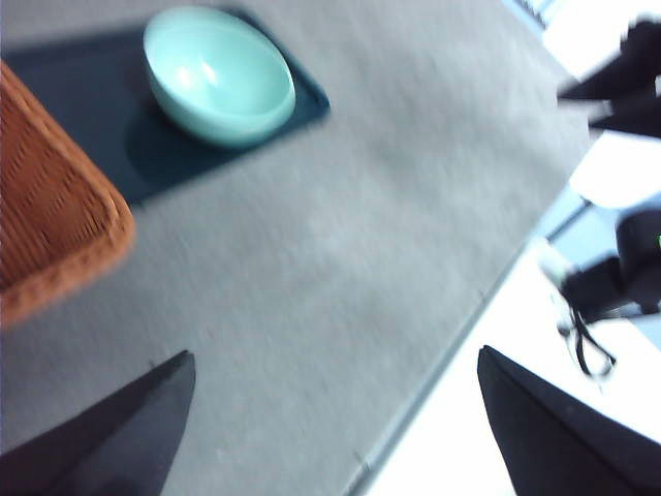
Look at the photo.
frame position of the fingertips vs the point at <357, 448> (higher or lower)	higher
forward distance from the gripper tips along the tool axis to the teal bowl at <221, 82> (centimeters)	36.4
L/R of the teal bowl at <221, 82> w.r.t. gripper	left
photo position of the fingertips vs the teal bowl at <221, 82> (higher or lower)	lower
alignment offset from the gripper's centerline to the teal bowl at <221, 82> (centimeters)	11.1 to the left / 6.3 up
